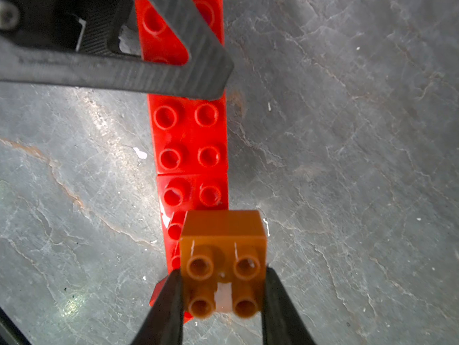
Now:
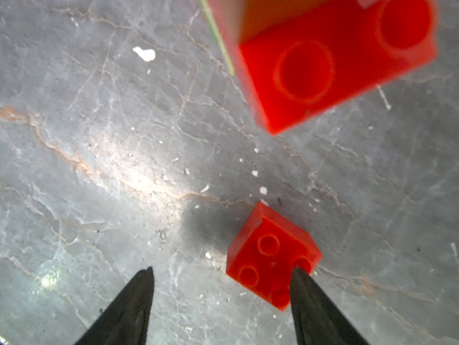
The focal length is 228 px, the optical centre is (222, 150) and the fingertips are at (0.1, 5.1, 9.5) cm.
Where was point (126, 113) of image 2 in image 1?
[117, 182]
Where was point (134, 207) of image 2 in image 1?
[106, 237]
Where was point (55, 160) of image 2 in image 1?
[60, 192]
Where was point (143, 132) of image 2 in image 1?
[125, 197]
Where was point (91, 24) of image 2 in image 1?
[110, 121]
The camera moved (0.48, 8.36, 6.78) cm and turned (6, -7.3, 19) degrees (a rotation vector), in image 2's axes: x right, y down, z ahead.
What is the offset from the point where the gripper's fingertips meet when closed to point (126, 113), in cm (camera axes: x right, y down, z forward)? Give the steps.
Match in image 1: (117, 182)
Lens distortion: small
Corrected for the turn = (117, 182) rotated by (-6, 7.3, -19) degrees = (167, 232)
Shift in y = 232 - 113 = 119 px
Pixels from centre = 232 - 150 = 82 px
Depth = (focal length · move down - pixels from centre · move ahead) / shift = (228 · 8.36 - 82 · 6.78) / 119 = (1906.08 - 555.96) / 119 = 1350.12 / 119 = 11.3 cm
Right of the camera = (x - centre x) · depth / focal length = (126 - 222) · 11.3 / 228 = -4.8 cm
Down from the camera = (y - centre y) · depth / focal length = (113 - 150) · 11.3 / 228 = -1.8 cm
Offset = (right, down, depth) - fingertips = (-4.8, -1.8, 11.3) - (0.1, 5.1, 9.5) = (-4.9, -6.9, 1.8) cm
Between the fingers? no
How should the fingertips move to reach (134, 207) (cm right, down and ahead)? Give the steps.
Match in image 1: (106, 237)
Lens distortion: small
Corrected for the turn = (106, 237) rotated by (-6, 7.3, -19) degrees = (173, 290)
Shift in y = 290 - 207 = 83 px
Pixels from centre = 290 - 150 = 140 px
Depth = (focal length · move down - pixels from centre · move ahead) / shift = (228 · 8.36 - 140 · 6.78) / 83 = (1906.08 - 949.2) / 83 = 956.88 / 83 = 11.5 cm
Right of the camera ≈ -4.5 cm
Down from the camera ≈ 2.7 cm
Offset = (right, down, depth) - fingertips = (-4.5, 2.7, 11.5) - (0.1, 5.1, 9.5) = (-4.6, -2.4, 2.0) cm
Between the fingers? no
